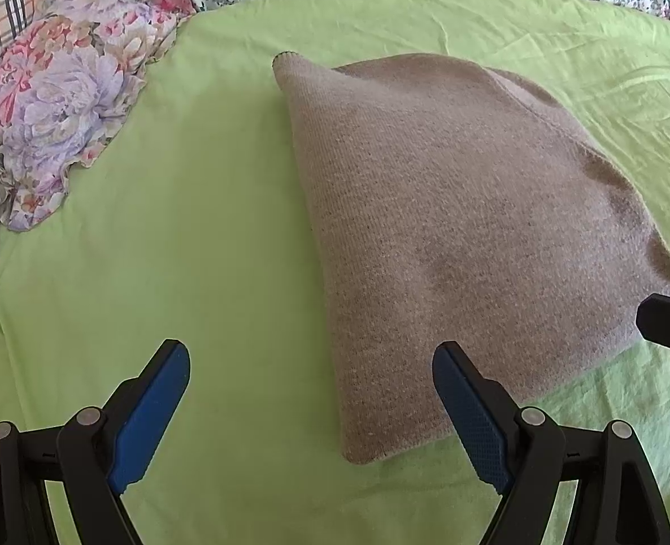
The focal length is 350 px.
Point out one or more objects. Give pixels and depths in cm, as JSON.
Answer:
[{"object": "beige knitted garment", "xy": [459, 232], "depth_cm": 16.8}, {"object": "green sheet", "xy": [182, 232], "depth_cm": 25.4}, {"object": "purple-pink floral pillow", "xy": [58, 96], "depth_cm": 29.8}]

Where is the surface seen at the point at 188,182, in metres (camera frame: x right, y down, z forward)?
(-0.130, -0.079, 0.282)

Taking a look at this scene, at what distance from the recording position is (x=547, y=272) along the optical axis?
0.157 meters

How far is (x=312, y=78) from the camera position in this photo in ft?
0.827

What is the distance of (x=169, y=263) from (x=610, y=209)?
312 mm

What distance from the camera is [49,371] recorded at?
200 millimetres

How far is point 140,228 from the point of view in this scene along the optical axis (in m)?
0.263

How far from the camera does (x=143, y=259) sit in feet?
0.803

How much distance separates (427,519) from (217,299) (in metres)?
0.183

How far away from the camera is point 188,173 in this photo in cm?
28.9

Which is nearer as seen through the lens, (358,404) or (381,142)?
(358,404)

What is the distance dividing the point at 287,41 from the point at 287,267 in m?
0.323

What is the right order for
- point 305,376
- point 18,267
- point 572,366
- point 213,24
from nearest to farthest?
point 572,366, point 305,376, point 18,267, point 213,24

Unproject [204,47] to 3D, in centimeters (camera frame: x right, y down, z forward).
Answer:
(-18.4, -32.1, 39.6)

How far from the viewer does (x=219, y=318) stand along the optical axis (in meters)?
0.212

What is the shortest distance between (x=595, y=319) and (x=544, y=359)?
40 millimetres

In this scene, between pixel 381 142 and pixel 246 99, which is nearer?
pixel 381 142

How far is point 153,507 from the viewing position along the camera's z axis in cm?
14.9
